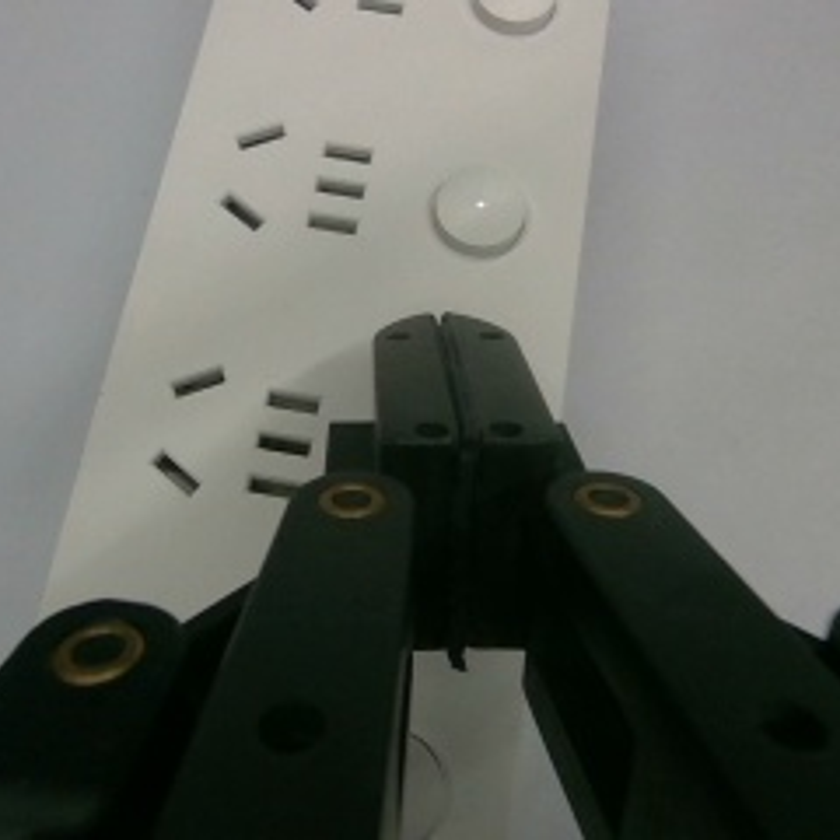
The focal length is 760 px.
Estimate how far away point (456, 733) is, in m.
0.09
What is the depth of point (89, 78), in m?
0.17
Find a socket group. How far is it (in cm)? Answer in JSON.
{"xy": [246, 428], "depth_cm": 11.5}
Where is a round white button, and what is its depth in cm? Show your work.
Position in the image: (477, 208)
Opposite edges: (435, 213), (526, 213)
Apparent span = 526 - 435 = 91 px
Real span ~ 1.5 cm
Distance = focal length * real span / apparent span = 760 * 1.5 / 91 = 12.5 cm
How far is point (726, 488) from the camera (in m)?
0.14
